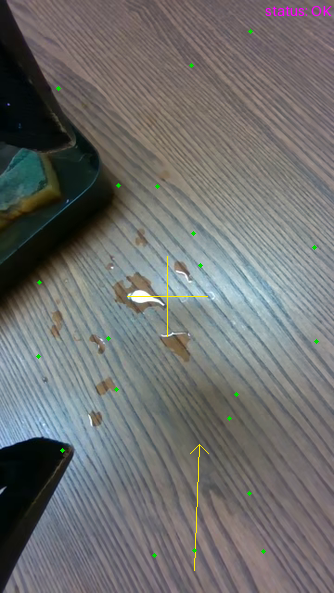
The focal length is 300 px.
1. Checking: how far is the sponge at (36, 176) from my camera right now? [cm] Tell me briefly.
Estimated at 25.6 centimetres.
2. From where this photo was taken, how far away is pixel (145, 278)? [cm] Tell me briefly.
25.2 centimetres or so.
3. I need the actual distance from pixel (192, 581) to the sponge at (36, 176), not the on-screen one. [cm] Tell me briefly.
Close to 32.9 centimetres.
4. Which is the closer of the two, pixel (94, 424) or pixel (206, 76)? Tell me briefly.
Going with pixel (94, 424).
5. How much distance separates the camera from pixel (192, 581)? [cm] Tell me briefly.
About 20.5 centimetres from the camera.
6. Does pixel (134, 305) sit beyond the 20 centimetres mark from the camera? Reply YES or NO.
YES
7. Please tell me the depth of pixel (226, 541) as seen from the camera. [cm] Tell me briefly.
About 20.5 centimetres from the camera.
